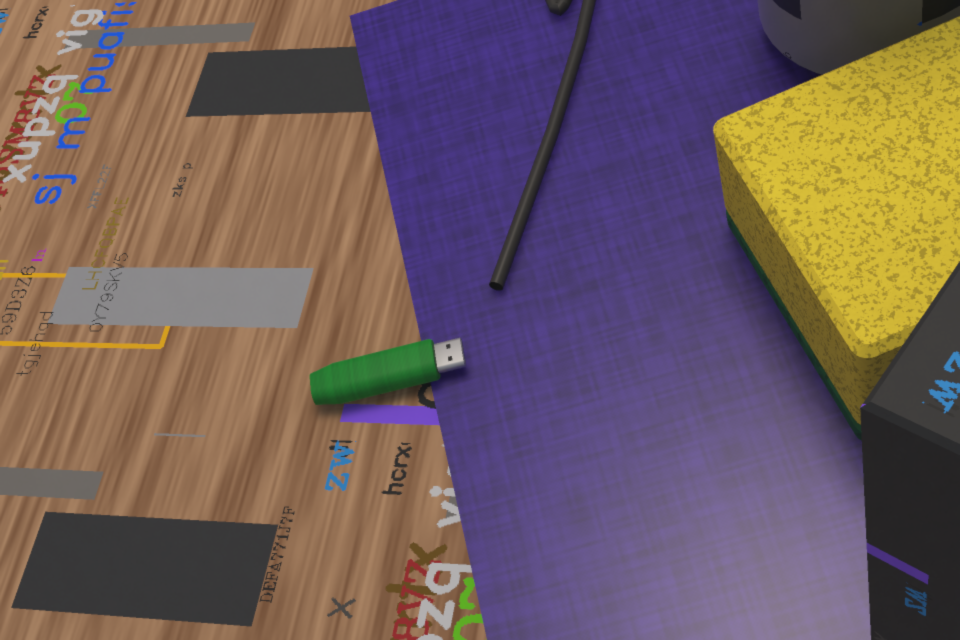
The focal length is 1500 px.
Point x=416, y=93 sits 420mm from the camera.
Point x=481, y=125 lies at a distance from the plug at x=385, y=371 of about 84mm.
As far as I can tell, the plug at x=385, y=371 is 361mm from the camera.
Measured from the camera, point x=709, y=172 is 381mm away.
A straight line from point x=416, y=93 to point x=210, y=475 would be 125mm long.
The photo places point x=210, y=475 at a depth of 365mm.
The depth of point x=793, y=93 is 340mm.
